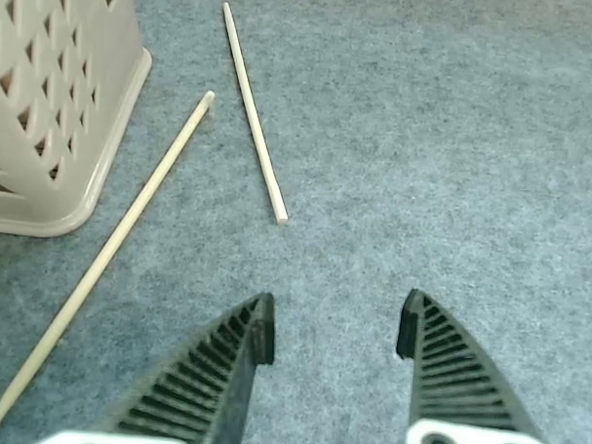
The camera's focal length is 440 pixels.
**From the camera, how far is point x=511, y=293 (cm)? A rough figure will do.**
about 21cm

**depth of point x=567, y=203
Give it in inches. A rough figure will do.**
about 10in

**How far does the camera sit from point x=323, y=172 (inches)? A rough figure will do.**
about 10in

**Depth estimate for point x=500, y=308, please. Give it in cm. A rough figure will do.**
about 21cm

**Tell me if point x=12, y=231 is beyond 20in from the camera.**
no

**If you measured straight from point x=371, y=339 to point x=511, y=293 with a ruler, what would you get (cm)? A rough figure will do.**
about 7cm

